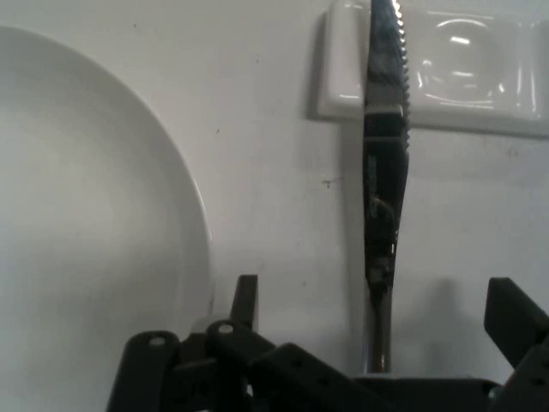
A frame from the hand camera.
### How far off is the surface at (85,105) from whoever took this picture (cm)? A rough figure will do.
20

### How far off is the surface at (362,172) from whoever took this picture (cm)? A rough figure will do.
21

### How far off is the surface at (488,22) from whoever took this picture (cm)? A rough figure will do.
20

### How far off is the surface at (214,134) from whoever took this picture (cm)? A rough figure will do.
21

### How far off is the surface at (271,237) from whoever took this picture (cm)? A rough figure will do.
21

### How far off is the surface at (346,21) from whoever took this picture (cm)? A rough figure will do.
20

